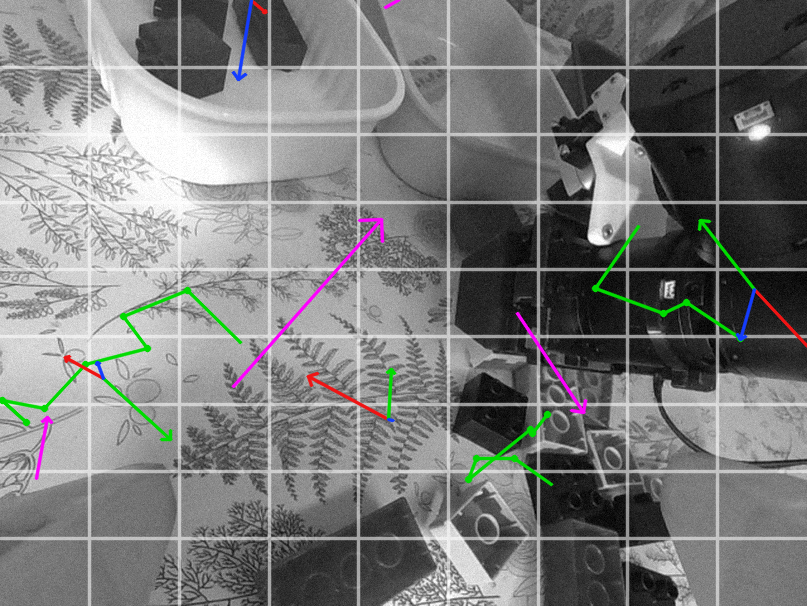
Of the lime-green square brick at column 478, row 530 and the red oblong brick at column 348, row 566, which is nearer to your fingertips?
The red oblong brick is the nearer one.
